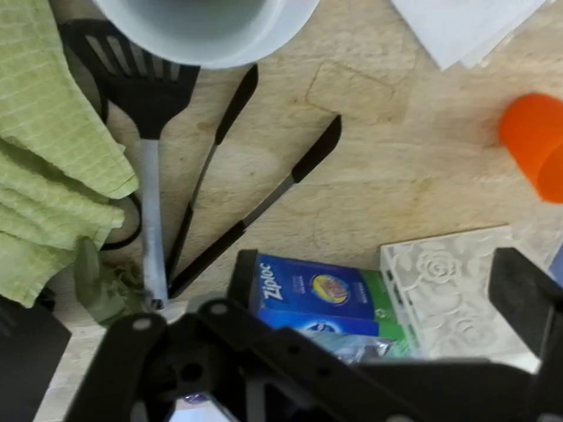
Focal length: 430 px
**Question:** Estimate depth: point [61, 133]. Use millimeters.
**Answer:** 326 mm

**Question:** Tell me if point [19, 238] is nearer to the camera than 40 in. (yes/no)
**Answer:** yes

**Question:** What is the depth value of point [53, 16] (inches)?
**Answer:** 11.7 in

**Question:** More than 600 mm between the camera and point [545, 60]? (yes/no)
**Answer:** no

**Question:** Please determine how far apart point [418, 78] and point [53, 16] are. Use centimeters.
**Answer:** 28.0 cm

